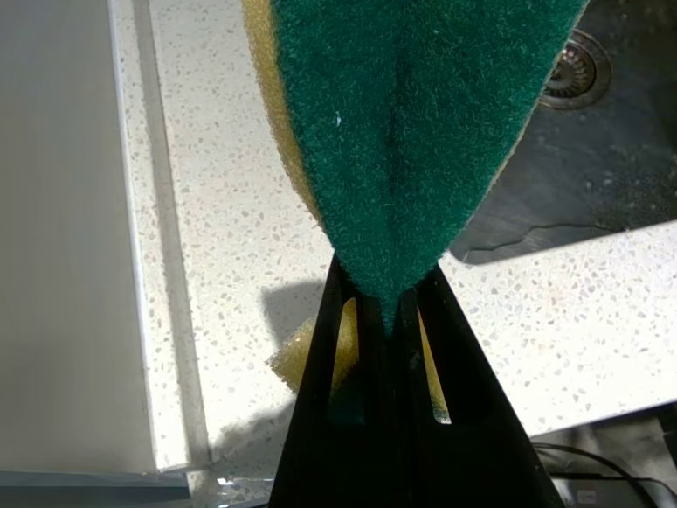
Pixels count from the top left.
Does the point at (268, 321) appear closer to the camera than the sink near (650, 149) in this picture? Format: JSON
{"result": true}
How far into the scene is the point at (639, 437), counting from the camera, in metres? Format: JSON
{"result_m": 1.102}
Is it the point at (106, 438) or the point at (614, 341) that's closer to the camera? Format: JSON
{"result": "point at (106, 438)"}
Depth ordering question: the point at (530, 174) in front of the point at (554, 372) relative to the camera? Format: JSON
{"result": false}
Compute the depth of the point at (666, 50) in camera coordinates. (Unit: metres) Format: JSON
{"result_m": 0.652}
